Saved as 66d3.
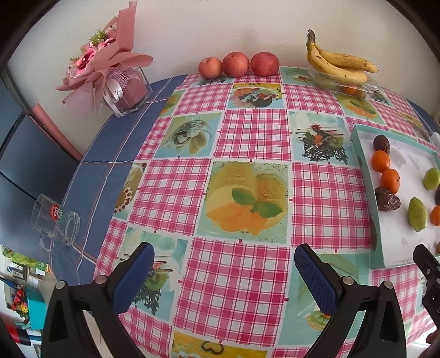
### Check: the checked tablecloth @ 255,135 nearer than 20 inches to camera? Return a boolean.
True

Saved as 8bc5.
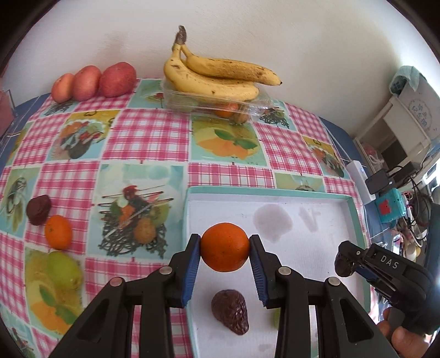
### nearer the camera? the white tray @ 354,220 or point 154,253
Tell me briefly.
The nearer one is point 154,253.

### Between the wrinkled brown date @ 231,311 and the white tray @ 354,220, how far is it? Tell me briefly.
I get 10.6 inches.

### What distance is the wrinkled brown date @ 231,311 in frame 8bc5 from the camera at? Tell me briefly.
Roughly 5.0 inches.

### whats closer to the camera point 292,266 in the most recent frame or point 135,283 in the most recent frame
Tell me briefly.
Closer: point 135,283 in the most recent frame

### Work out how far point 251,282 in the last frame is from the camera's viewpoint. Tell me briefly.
Point 251,282 in the last frame sits about 6.7 inches away.

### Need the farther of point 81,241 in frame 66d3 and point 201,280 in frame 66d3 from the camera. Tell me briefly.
Farther: point 81,241 in frame 66d3

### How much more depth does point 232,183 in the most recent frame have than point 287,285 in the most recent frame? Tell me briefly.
It's 6.3 inches deeper.

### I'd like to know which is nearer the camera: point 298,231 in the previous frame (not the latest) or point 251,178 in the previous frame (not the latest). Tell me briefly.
Point 298,231 in the previous frame (not the latest) is closer.

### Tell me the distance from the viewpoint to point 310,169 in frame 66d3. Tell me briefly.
8.7 inches, roughly.

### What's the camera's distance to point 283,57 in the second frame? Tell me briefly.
I'd estimate 11.3 inches.

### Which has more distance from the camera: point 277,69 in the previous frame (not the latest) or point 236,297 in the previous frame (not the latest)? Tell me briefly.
Probably point 277,69 in the previous frame (not the latest).

